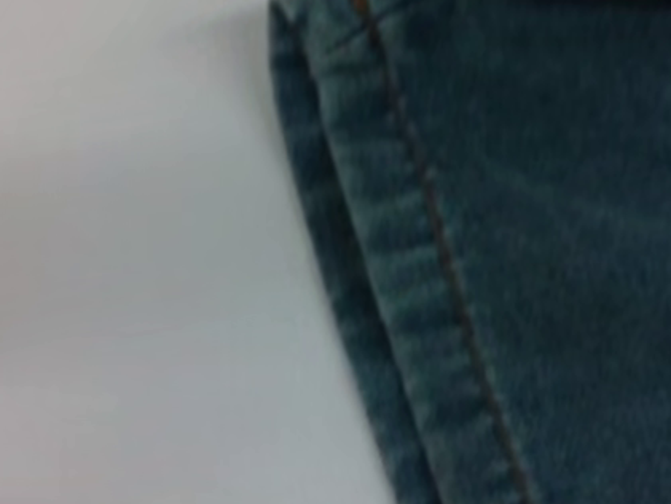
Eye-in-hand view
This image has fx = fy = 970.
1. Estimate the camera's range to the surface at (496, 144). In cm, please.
21.1
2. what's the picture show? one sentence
A blurry close-up of blue denim with a puckered, stitched hem running diagonally, next to a plain white surface.
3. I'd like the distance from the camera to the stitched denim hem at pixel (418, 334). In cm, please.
20.7
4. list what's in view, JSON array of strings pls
["blue denim fabric with a stitched hem", "plain white surface"]
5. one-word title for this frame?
Denim
